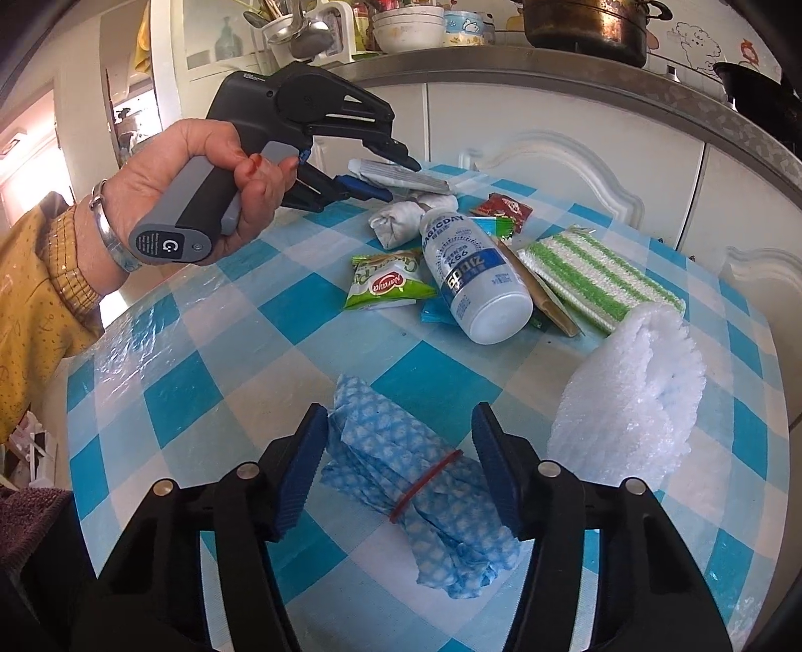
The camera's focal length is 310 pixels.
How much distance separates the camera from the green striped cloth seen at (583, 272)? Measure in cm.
About 18.9 cm from the camera.
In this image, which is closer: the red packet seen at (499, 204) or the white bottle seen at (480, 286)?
The white bottle is closest.
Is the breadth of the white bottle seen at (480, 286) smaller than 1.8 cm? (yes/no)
no
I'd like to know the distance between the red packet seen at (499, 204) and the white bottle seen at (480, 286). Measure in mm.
190 mm
